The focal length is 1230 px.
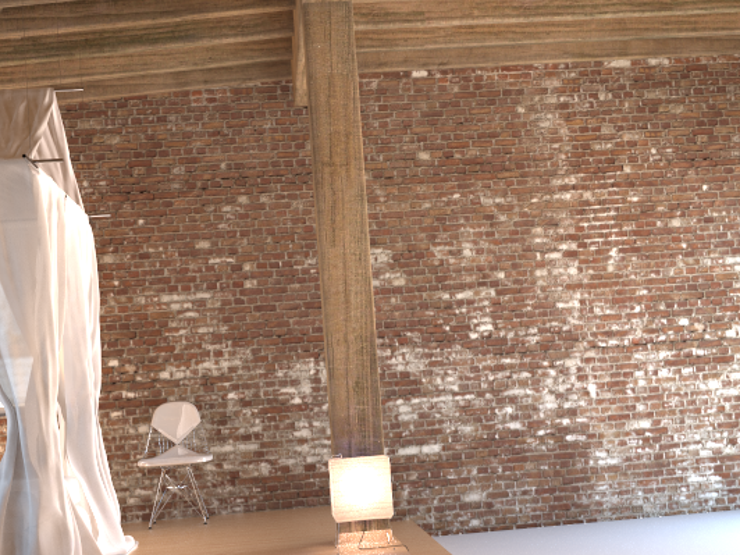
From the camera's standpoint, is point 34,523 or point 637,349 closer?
point 34,523

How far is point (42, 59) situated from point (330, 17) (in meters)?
2.35

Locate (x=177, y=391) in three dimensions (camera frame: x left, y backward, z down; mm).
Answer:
(1480, -9470, 882)

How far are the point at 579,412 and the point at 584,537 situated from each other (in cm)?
125

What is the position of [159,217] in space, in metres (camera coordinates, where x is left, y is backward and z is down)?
(1.64, -9.60, -0.46)

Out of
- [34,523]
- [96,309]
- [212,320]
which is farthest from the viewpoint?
[212,320]

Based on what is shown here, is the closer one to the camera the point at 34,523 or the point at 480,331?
the point at 34,523

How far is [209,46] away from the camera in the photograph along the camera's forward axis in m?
9.10

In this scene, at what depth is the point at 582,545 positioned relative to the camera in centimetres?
832

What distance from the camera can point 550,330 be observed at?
974cm

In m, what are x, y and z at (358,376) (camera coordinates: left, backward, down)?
(0.06, -6.96, 0.56)

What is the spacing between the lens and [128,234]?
9.56 metres

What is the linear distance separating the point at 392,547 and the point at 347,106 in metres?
2.52

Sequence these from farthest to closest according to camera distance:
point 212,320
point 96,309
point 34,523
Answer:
point 212,320 > point 96,309 > point 34,523

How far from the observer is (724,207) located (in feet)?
32.7

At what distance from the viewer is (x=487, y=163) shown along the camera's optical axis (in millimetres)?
9843

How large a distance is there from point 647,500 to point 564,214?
237 cm

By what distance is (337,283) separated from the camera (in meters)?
7.01

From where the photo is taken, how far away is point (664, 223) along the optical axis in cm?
990

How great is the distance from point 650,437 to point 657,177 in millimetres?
2101

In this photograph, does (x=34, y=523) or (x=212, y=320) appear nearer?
(x=34, y=523)

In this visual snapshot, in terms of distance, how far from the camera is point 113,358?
31.1 feet

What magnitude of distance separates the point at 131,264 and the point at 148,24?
1969 mm
